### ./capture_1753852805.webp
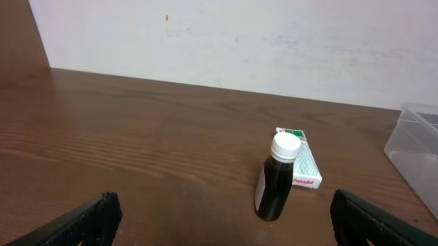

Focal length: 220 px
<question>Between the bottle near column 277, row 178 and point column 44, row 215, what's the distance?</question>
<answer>About 0.276 m</answer>
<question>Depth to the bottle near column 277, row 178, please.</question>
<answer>About 0.245 m</answer>
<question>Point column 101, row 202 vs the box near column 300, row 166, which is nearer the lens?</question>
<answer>Point column 101, row 202</answer>
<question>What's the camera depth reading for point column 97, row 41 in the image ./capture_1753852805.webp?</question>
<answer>About 0.591 m</answer>
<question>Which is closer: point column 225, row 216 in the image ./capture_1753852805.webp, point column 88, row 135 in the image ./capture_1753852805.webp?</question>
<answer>Point column 225, row 216 in the image ./capture_1753852805.webp</answer>
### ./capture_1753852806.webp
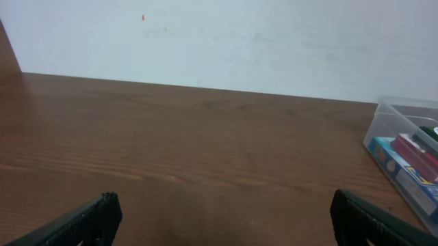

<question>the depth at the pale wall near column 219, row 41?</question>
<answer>About 0.549 m</answer>
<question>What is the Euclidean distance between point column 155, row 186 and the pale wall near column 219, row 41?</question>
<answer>About 0.386 m</answer>
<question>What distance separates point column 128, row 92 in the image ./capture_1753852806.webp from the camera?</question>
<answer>About 0.562 m</answer>
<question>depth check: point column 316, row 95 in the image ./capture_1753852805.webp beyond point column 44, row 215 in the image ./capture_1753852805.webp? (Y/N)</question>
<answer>Y</answer>
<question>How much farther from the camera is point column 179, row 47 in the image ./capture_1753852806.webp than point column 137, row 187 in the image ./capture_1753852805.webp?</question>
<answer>0.253 m</answer>
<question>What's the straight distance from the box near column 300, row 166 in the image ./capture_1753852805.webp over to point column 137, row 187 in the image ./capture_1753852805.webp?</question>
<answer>About 0.238 m</answer>
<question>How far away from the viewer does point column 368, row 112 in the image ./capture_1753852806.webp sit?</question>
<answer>About 0.573 m</answer>
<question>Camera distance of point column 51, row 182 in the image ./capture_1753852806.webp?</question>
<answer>About 0.302 m</answer>
